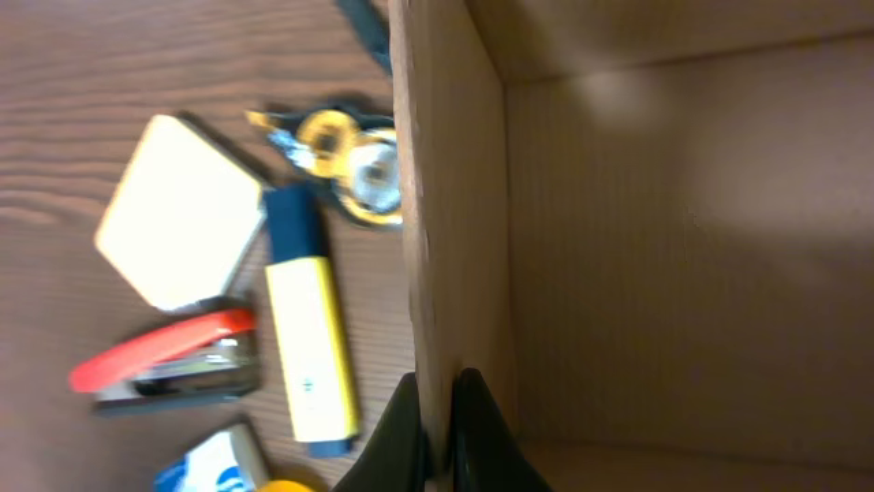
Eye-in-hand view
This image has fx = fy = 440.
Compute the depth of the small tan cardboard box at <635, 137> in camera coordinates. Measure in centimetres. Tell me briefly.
The depth is 15.0 centimeters.
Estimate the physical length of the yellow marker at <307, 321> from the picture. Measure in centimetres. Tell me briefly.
It comes to about 11.4 centimeters.
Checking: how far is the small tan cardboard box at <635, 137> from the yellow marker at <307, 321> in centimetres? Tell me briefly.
I'd say 14.3 centimeters.
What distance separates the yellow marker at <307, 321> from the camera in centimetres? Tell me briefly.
I'd say 18.4 centimeters.
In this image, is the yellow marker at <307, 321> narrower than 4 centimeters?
Yes
